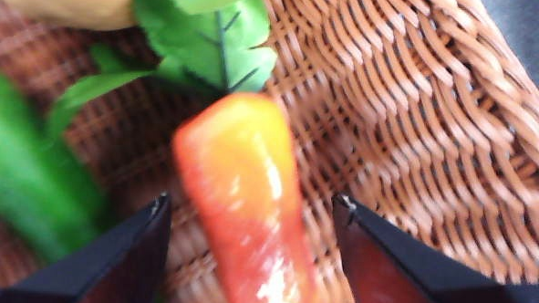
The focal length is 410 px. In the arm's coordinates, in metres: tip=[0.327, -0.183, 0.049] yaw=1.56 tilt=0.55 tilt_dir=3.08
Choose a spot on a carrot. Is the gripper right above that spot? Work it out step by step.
Carrot: pixel (248, 214)
Spot straight below the gripper: (253, 207)
Offset right in the picture ≈ -0.002 m
Offset up in the picture ≈ -0.002 m
Picture right, in the arm's axes = (cos(yaw), sin(yaw)) = (cos(1.56), sin(1.56)) = (0.011, 1.000)
Picture up, in the arm's axes = (-sin(yaw), cos(yaw)) = (-1.000, 0.011)
Move = offset right · picture right + offset up · picture up = -0.002 · (0.011, 1.000) + (-0.002) · (-1.000, 0.011) = (0.002, -0.002) m
Target = tip + move = (0.327, -0.183) + (0.002, -0.002) = (0.329, -0.185) m
Distance to move = √(0.002² + (-0.002)²) = 0.003 m
Lined up (within 0.02 m)? 0.003 < 0.02, so yes
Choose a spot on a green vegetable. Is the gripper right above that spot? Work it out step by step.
Green vegetable: pixel (10, 150)
Spot straight below the gripper: (253, 207)
Offset right in the picture ≈ -0.076 m
Offset up in the picture ≈ 0.018 m
Picture right, in the arm's axes = (cos(yaw), sin(yaw)) = (cos(1.56), sin(1.56)) = (0.011, 1.000)
Picture up, in the arm's axes = (-sin(yaw), cos(yaw)) = (-1.000, 0.011)
Move = offset right · picture right + offset up · picture up = -0.076 · (0.011, 1.000) + 0.018 · (-1.000, 0.011) = (-0.019, -0.076) m
Target = tip + move = (0.327, -0.183) + (-0.019, -0.076) = (0.308, -0.259) m
Distance to move = √((-0.019)² + (-0.076)²) = 0.078 m
Lined up (within 0.02 m)? 0.078 ≥ 0.02, so no
